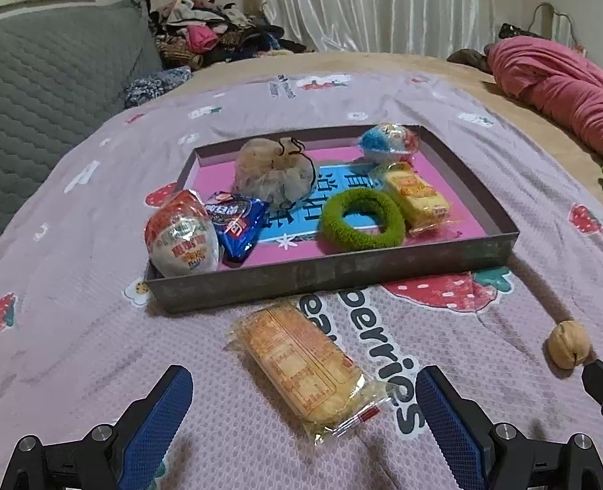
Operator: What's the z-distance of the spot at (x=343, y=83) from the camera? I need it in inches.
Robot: 25.5
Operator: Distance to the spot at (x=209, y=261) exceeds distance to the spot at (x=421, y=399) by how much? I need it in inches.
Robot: 4.5
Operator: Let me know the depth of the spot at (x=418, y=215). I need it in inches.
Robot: 9.4
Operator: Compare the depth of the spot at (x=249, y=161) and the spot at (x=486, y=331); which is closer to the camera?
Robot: spot at (x=486, y=331)
